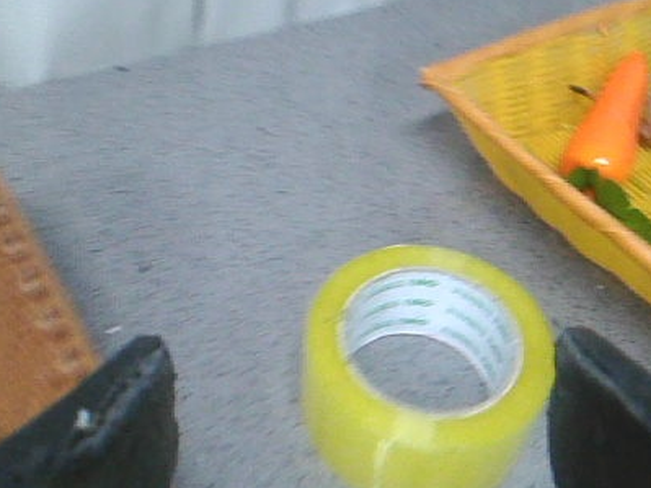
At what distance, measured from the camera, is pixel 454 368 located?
403 millimetres

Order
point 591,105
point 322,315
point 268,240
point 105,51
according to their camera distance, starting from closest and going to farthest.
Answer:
point 322,315, point 268,240, point 591,105, point 105,51

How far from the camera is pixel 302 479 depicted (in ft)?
1.17

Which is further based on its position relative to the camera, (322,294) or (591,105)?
(591,105)

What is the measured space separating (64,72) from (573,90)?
0.34m

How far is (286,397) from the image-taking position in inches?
15.04

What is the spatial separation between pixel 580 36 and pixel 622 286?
17.1 centimetres

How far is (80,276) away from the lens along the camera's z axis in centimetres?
41.8

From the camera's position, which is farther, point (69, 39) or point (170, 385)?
point (69, 39)

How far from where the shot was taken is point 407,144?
515mm

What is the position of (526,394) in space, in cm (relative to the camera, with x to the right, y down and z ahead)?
(8.4, 6.3, 33.9)

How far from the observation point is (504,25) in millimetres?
635

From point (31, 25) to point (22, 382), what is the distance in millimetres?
278

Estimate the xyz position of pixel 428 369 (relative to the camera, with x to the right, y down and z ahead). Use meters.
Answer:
(0.051, 0.062, 0.401)

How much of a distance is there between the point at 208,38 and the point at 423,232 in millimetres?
236

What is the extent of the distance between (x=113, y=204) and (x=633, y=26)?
1.174 ft

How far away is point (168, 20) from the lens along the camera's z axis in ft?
1.84

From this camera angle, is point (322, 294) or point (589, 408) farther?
point (322, 294)

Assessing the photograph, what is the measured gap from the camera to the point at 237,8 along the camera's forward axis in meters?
0.59

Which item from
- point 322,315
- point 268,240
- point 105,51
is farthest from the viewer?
point 105,51

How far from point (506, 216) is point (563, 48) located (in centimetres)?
12.2

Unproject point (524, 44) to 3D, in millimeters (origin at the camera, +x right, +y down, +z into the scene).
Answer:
(123, -123, 488)

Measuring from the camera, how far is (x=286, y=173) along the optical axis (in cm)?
48.7
